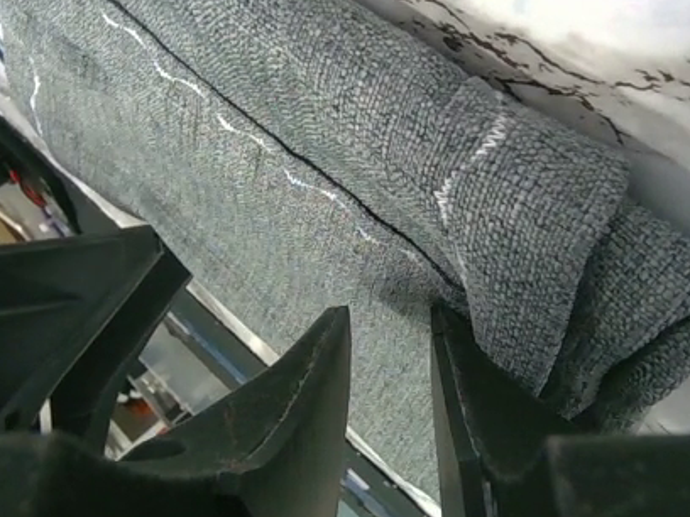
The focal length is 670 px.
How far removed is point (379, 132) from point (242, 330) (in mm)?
266

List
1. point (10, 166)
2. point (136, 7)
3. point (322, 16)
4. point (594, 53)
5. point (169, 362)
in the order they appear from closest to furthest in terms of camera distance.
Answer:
point (594, 53), point (322, 16), point (136, 7), point (10, 166), point (169, 362)

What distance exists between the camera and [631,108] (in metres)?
0.084

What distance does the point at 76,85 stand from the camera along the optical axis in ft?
0.726

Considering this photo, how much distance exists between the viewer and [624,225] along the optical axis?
0.294 ft

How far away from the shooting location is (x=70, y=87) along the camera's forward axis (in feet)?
0.746

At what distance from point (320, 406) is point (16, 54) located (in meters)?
0.200

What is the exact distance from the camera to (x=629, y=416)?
10.7cm

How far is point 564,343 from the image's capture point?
10.5 centimetres

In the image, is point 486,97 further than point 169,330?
No

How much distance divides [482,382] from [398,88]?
47 millimetres

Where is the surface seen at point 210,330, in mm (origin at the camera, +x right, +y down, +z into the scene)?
(-84, 45, 431)

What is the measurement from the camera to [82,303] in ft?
0.840

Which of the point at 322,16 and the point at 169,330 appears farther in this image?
the point at 169,330

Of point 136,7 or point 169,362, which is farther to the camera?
point 169,362

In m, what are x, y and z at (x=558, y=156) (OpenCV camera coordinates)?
(0.030, -0.014, 0.090)

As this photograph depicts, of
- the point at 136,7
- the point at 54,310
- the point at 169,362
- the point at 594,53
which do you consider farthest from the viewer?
the point at 169,362

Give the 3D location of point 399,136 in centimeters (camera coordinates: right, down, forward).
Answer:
(0.9, -2.0, 10.5)

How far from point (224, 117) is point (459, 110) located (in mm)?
77

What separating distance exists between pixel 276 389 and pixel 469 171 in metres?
0.042

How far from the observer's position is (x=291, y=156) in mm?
151

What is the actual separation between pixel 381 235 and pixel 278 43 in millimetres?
47

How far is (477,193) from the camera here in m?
0.096
